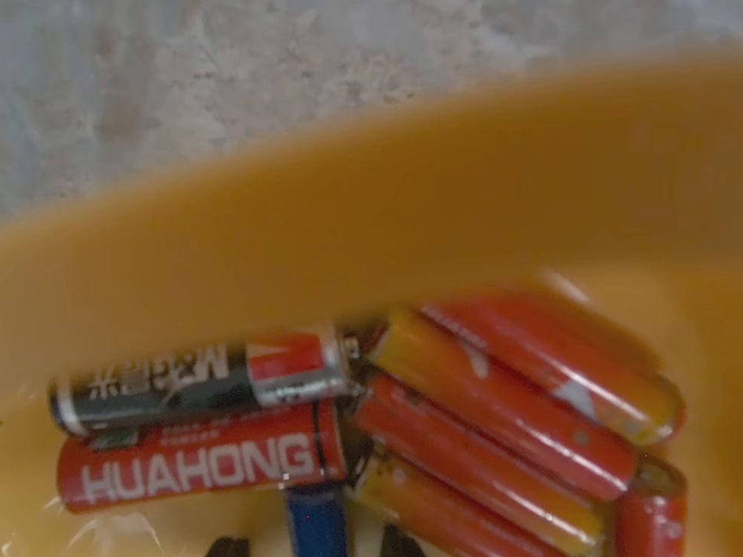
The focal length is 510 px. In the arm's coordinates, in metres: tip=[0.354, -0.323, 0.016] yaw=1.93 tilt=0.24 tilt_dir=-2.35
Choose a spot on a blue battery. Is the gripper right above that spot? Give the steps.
Blue battery: pixel (314, 502)
Going straight down, the gripper lands at: (321, 550)
Gap right in the picture ≈ 0.000 m
Gap up in the picture ≈ 0.018 m
Picture right, in the arm's axes = (cos(yaw), sin(yaw)) = (cos(1.93), sin(1.93)) = (-0.352, 0.936)
Picture up, in the arm's axes = (-sin(yaw), cos(yaw)) = (-0.936, -0.352)
Move = gap right × picture right + gap up × picture up = 0.000 × (-0.352, 0.936) + 0.018 × (-0.936, -0.352) = (-0.017, -0.006) m
Goal = tip + move = (0.354, -0.323) + (-0.017, -0.006) = (0.337, -0.329) m
Distance to move = √((-0.017)² + (-0.006)²) = 0.018 m
Lined up (within 0.02 m)? 0.018 < 0.02, so yes
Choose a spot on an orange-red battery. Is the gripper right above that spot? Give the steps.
Orange-red battery: pixel (440, 366)
Going straight down, the gripper lands at: (321, 550)
Gap right in the picture ≈ 0.019 m
Gap up in the picture ≈ 0.041 m
Picture right, in the arm's axes = (cos(yaw), sin(yaw)) = (cos(1.93), sin(1.93)) = (-0.352, 0.936)
Picture up, in the arm's axes = (-sin(yaw), cos(yaw)) = (-0.936, -0.352)
Move = gap right × picture right + gap up × picture up = 0.019 × (-0.352, 0.936) + 0.041 × (-0.936, -0.352) = (-0.045, 0.003) m
Goal = tip + move = (0.354, -0.323) + (-0.045, 0.003) = (0.309, -0.320) m
Distance to move = √((-0.045)² + 0.003²) = 0.045 m
Lined up (within 0.02 m)? 0.045 ≥ 0.02, so no
